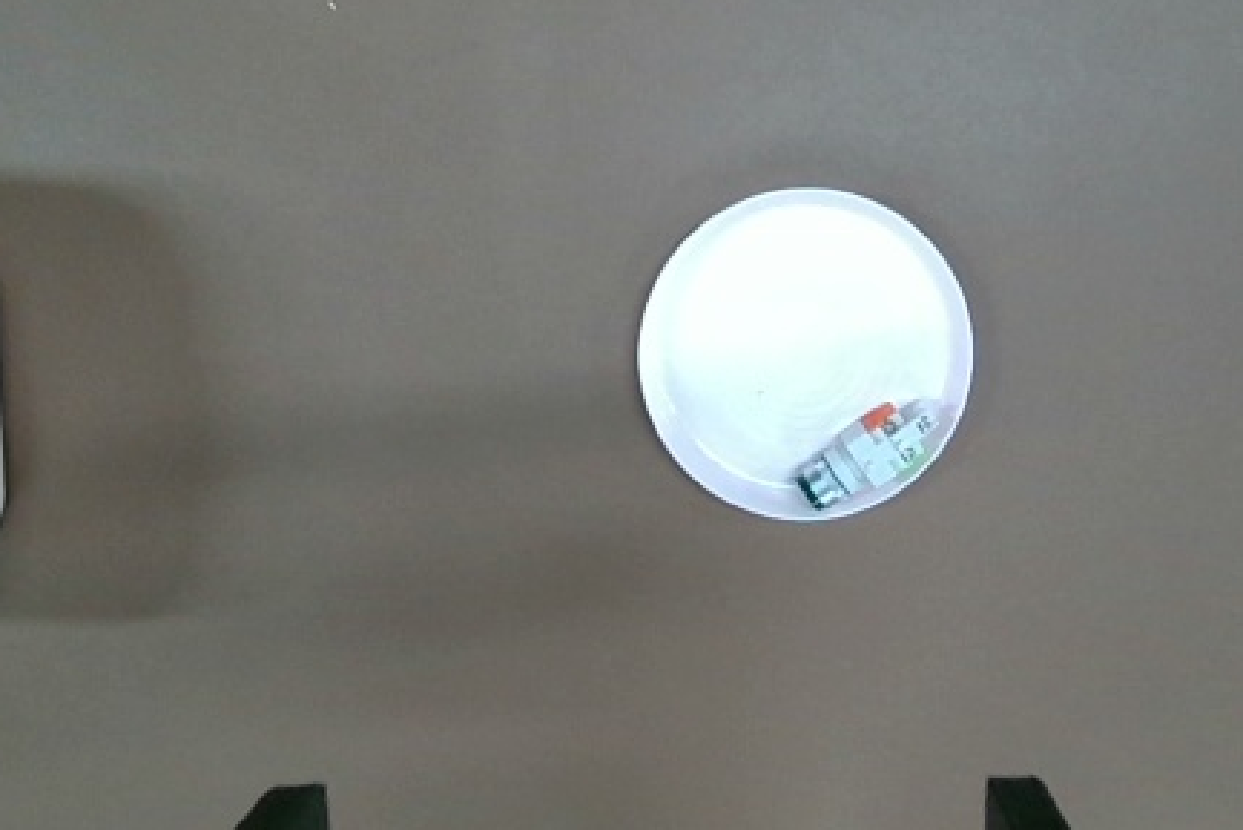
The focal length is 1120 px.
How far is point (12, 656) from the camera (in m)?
0.660
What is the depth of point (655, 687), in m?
0.662
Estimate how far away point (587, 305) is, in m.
0.628
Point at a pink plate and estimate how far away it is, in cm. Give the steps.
Location: (767, 351)
Endpoints: (638, 354), (971, 354)
Apparent span = 971 − 638 = 333 px
Real span ≈ 18.5 cm
Depth = focal length × real span ÷ apparent span = 1120 × 18.5 ÷ 333 = 62.2 cm
